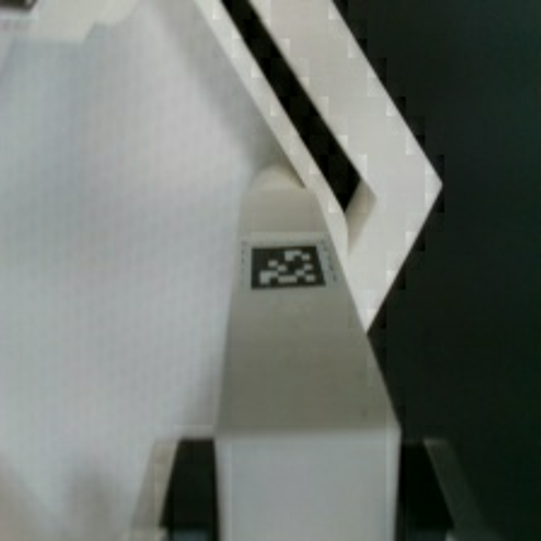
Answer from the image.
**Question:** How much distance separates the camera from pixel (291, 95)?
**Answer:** Its depth is about 7 inches.

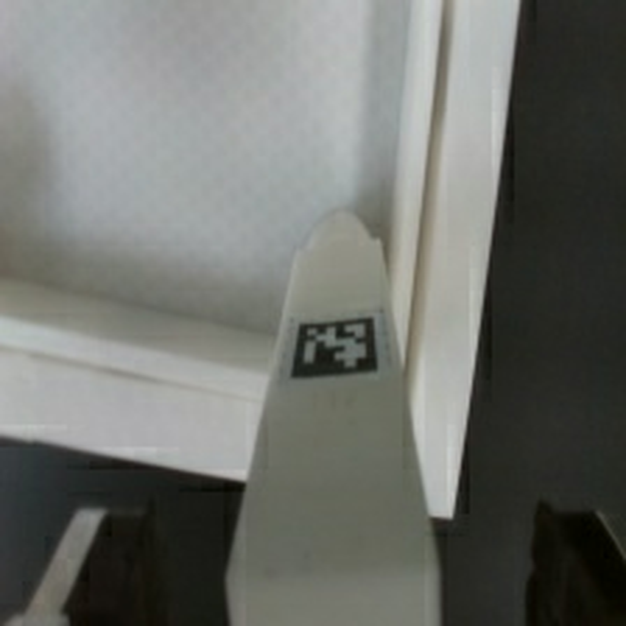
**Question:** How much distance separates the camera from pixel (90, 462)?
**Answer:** Its depth is about 8 inches.

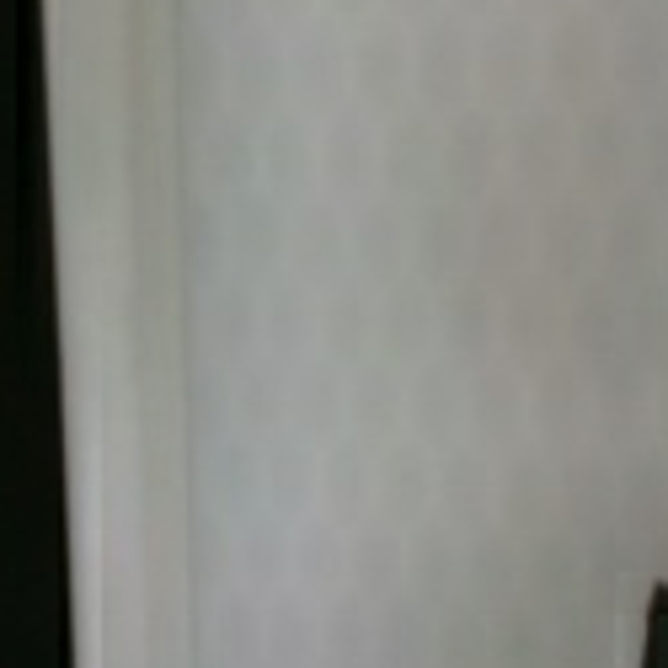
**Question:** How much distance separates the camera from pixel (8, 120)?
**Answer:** Its depth is about 4 inches.

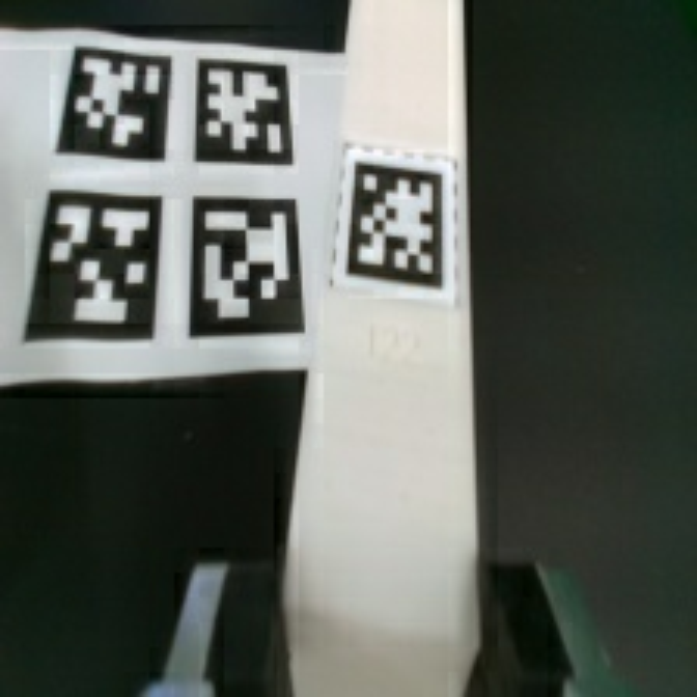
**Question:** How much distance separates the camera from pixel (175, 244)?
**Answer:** Its depth is about 9 inches.

